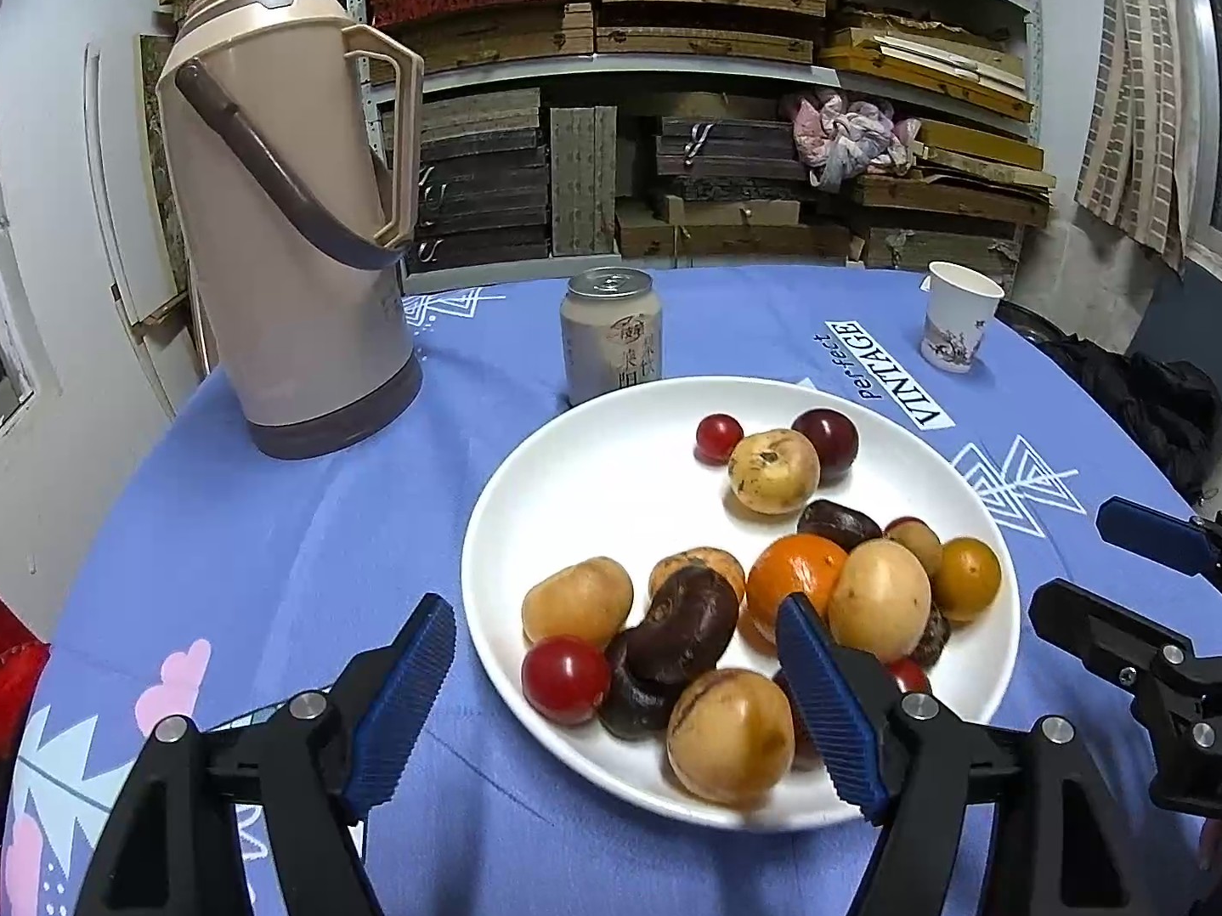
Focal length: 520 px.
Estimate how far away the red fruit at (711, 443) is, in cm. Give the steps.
Physical span ≈ 2.9 cm
Endpoints: (702, 460), (729, 416)
Apparent span = √((729 − 702)² + (460 − 416)²) = 52 px
Depth = focal length × physical span / apparent span = 520 × 2.9 / 52 = 29.0 cm
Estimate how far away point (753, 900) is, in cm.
13.0
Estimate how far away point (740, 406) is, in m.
0.316
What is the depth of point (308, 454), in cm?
33.3
